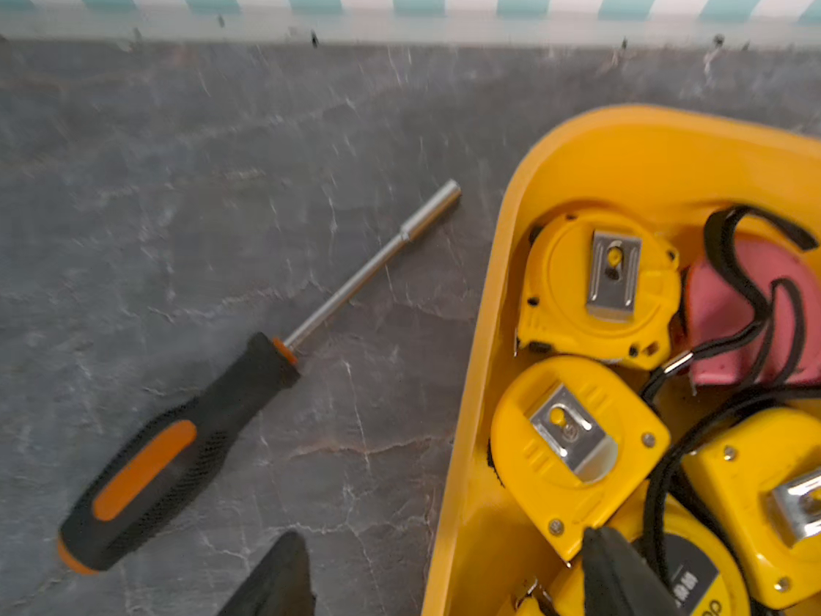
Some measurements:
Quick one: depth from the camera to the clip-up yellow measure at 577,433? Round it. 18 cm.
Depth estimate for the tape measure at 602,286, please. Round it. 19 cm.
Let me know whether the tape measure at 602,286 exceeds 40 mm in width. Yes.
